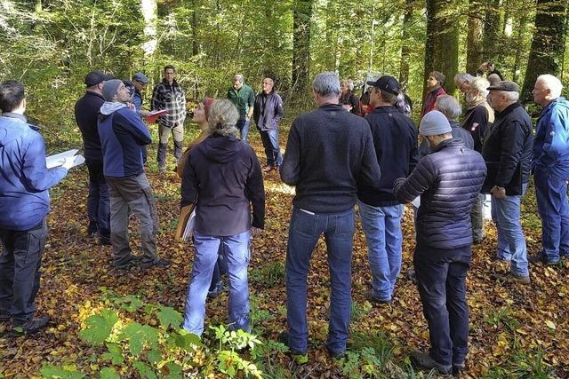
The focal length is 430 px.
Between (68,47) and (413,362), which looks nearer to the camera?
(413,362)

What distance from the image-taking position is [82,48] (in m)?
11.2

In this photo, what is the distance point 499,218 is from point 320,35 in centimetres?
1381

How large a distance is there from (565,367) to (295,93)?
14.7m

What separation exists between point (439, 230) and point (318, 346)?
4.87 feet

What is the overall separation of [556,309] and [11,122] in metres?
5.55

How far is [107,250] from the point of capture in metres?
5.64

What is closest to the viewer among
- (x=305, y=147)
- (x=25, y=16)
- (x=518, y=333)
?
(x=305, y=147)

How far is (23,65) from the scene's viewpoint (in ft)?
31.7

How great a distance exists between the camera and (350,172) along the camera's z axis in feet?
11.1

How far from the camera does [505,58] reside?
11.7 metres

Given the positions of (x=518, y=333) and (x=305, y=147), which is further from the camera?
(x=518, y=333)

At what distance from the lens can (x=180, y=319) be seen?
2.87m

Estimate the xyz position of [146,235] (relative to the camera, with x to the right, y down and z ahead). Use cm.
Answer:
(-163, 54, 505)

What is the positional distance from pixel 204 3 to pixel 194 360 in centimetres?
1416

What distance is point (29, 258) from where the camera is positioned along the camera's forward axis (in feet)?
12.2

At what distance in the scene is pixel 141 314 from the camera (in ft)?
13.8

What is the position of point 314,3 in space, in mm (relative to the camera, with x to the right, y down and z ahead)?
(1208, -7534, 17406)

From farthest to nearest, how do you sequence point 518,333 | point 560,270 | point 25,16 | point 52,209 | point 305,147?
point 25,16 → point 52,209 → point 560,270 → point 518,333 → point 305,147

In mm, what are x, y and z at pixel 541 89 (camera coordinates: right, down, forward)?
(3077, -1201, 5133)

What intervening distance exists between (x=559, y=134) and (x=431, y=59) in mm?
3788

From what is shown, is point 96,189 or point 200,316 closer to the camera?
point 200,316

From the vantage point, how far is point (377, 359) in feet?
11.8
